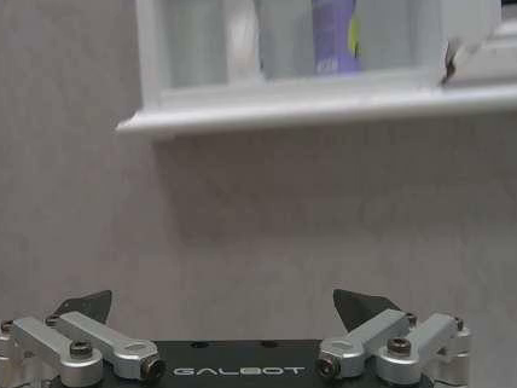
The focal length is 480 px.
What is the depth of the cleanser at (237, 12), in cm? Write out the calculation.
True size ≈ 3.5 cm
Edge pixels: (223, 13), (258, 11)
Apparent size = sqrt((258 - 223)^2 + (13 - 11)^2) = 35 px
Depth = focal length * true size / apparent size = 480 * 3.5 / 35 = 48.0 cm
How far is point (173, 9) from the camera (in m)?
0.552
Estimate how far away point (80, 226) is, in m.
0.588
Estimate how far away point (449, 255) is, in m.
0.526
